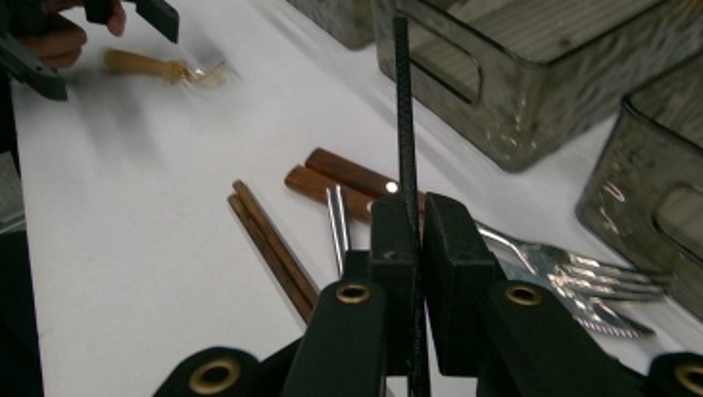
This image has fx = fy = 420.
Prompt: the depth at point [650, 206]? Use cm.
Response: 17.0 centimeters.

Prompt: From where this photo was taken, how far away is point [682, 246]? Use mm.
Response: 165 millimeters.

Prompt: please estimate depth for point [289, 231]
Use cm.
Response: 24.4 centimeters.

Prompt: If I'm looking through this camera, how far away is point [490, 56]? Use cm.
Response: 20.5 centimeters.

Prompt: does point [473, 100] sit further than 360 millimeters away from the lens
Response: No.

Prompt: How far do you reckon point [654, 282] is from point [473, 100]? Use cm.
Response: 12.9 centimeters.

